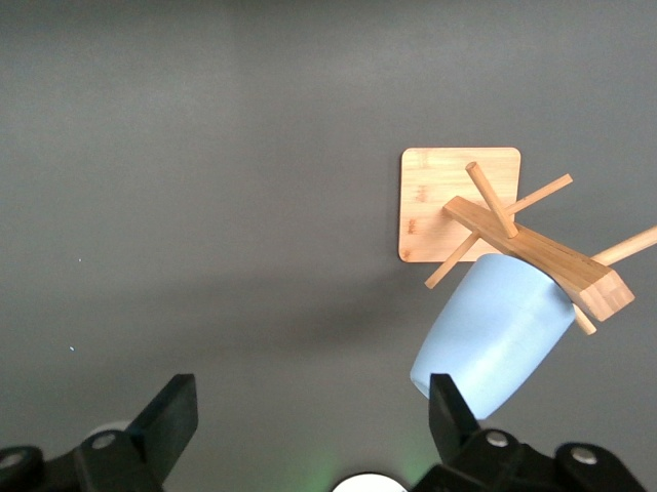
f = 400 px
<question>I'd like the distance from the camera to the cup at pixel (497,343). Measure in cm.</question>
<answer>25.3 cm</answer>
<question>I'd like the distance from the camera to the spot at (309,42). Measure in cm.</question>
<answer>51.4 cm</answer>
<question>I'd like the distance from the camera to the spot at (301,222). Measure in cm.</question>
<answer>57.5 cm</answer>
